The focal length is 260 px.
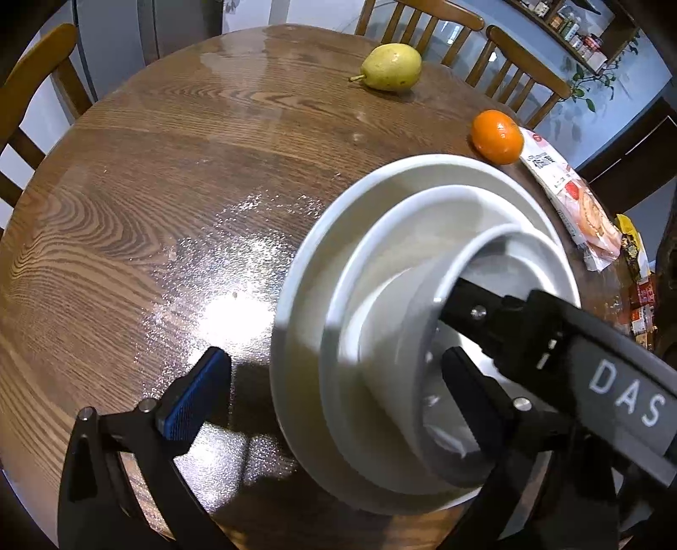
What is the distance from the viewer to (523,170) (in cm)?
24.0

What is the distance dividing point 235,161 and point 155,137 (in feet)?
0.259

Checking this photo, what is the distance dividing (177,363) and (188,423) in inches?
1.84

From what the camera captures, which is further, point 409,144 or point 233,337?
point 409,144

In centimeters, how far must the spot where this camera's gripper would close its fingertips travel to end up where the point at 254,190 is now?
10.0

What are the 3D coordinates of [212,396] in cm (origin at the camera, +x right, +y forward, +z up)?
(-5.1, 8.8, -4.8)

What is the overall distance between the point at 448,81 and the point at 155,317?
1.446 feet

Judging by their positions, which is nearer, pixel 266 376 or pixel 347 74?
pixel 266 376

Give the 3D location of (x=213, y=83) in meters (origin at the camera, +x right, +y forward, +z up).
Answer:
(-0.118, 0.170, 0.180)

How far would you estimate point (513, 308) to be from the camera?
5.8 cm

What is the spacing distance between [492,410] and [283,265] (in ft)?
0.371

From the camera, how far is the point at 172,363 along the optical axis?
4.01 inches

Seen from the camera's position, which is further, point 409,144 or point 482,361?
point 409,144

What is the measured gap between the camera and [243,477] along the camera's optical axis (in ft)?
0.300

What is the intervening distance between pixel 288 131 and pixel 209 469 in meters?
0.215

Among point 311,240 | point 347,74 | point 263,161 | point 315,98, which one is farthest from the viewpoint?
point 347,74

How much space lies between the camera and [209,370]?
8.6 centimetres

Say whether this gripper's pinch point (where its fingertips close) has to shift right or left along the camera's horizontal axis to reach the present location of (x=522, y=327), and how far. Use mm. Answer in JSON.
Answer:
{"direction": "right", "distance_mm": 36}

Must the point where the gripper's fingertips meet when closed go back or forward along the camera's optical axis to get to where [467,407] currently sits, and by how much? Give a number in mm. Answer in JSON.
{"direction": "back", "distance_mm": 55}

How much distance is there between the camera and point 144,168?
0.129 m

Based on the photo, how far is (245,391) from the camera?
107 mm

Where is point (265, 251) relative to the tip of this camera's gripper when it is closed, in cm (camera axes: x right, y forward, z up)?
(-3.9, 0.2, 4.8)

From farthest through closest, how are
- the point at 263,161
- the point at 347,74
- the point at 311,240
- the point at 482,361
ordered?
1. the point at 347,74
2. the point at 263,161
3. the point at 482,361
4. the point at 311,240

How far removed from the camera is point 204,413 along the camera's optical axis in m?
0.079

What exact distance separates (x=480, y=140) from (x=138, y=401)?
325mm

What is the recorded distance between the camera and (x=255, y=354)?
0.376 feet

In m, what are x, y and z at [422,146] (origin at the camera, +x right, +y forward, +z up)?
(0.071, 0.195, 0.112)
